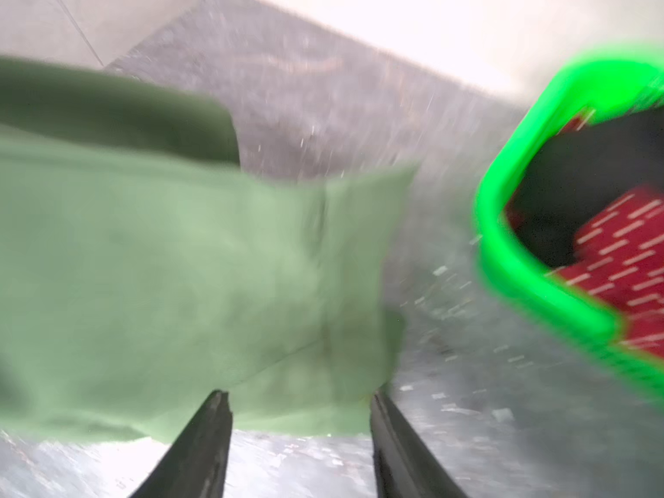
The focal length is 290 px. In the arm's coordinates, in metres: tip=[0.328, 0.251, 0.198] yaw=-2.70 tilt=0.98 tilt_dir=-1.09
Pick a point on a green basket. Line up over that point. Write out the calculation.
Green basket: at (615, 82)
Where the gripper would land: (314, 412)
Offset right in the image ≈ 0.287 m
Offset up in the image ≈ 0.255 m
Image right, in the arm's axes = (cos(yaw), sin(yaw)) = (cos(-2.70), sin(-2.70)) = (-0.904, -0.427)
Image up, in the arm's axes = (-sin(yaw), cos(yaw)) = (0.427, -0.904)
Move = offset right × image right + offset up × image up = 0.287 × (-0.904, -0.427) + 0.255 × (0.427, -0.904) = (-0.151, -0.353) m
Target = tip + move = (0.328, 0.251) + (-0.151, -0.353) = (0.177, -0.102) m
Length of the move = √((-0.151)² + (-0.353)²) = 0.384 m
Already lined up (within 0.02 m)? 0.384 ≥ 0.02, so no
